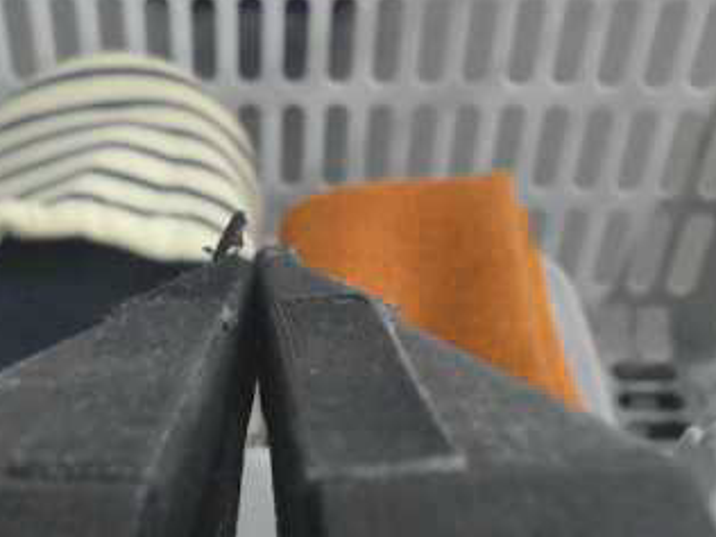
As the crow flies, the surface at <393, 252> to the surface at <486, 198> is 0.034 m.
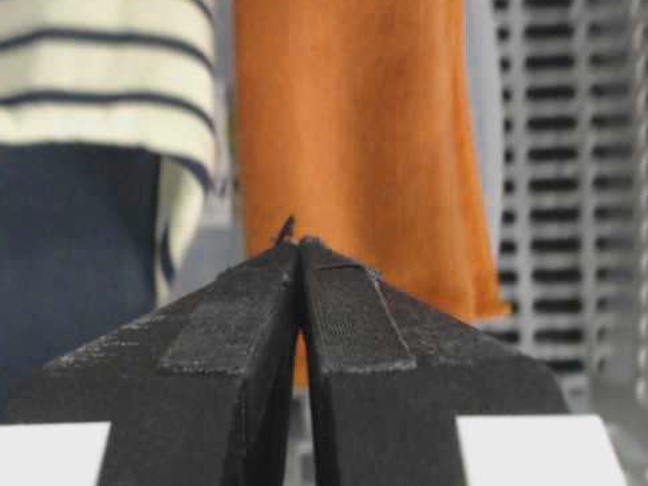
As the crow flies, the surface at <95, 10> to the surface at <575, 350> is 0.231 m.
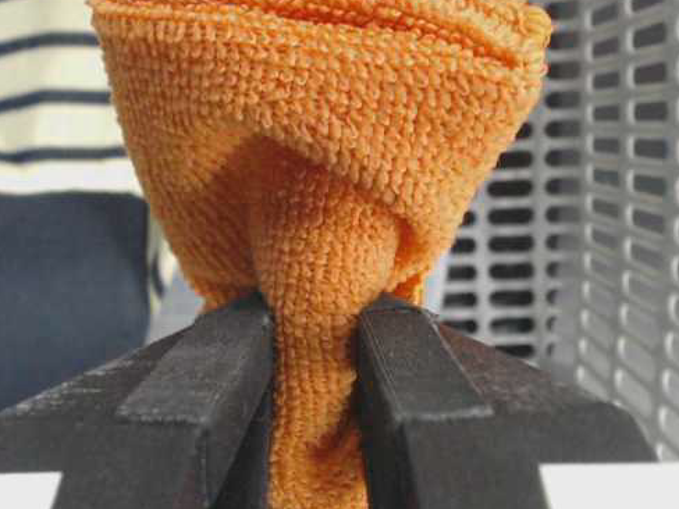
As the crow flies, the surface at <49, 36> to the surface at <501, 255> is 0.214 m.
